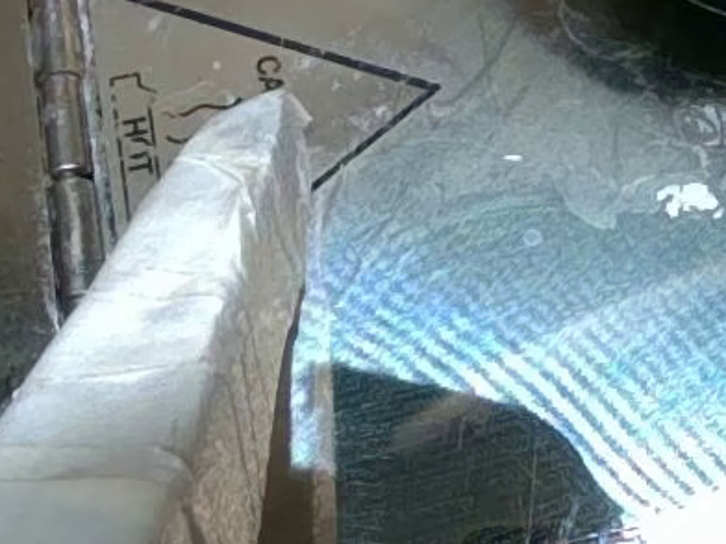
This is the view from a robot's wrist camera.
Q1. Find the distance between the spot at (575, 89) and the spot at (160, 313). Measure in cm.
A1. ~4.2 centimetres

Q2. Please compute the straight-line distance between the spot at (447, 533) and the spot at (206, 82). Measure in cm.
A2. About 4.1 centimetres apart.

Q3. Give the depth of the spot at (160, 313) relative to the camera. Measure in cm.
A3. Maybe 7.0 centimetres.

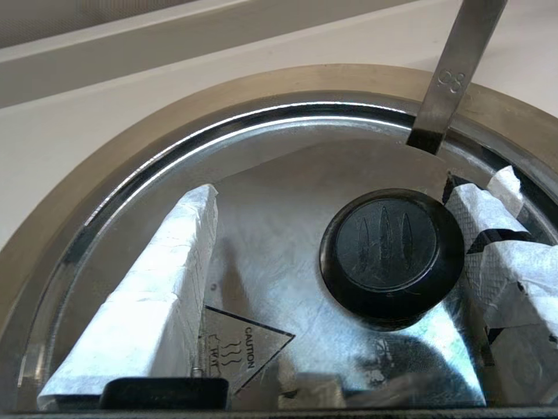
Q4. Find the distance between the spot at (354, 128) and the spot at (350, 113). Measure in cm.
A4. ~1.0 centimetres

Q5. Please compute the straight-line distance between the spot at (25, 215) and the spot at (18, 208). Measure in cm.
A5. About 0.6 centimetres apart.

Q6. Give the depth of the spot at (186, 176) relative to the camera. Measure in cm.
A6. Maybe 14.9 centimetres.

